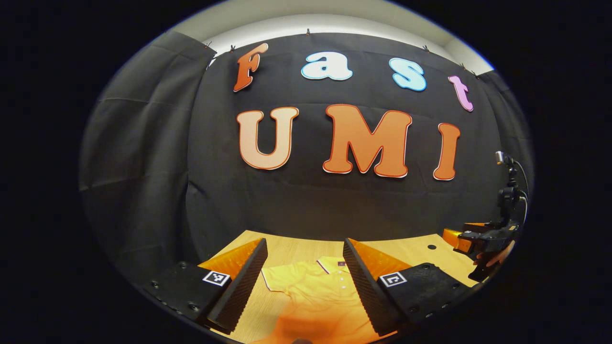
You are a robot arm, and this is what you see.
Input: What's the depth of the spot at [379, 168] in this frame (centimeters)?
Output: 58.2
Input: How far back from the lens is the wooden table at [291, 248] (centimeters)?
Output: 63.3
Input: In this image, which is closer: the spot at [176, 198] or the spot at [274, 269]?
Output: spot at [274, 269]
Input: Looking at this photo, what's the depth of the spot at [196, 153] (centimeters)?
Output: 66.5
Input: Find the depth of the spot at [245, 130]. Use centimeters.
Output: 67.6
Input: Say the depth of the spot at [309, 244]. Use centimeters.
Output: 67.5
